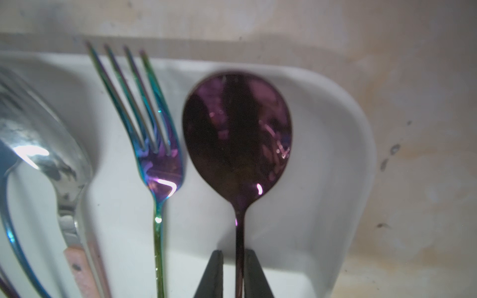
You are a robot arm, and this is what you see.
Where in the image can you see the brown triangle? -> No brown triangle in this image
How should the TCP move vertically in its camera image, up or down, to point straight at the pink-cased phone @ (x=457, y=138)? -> Not visible
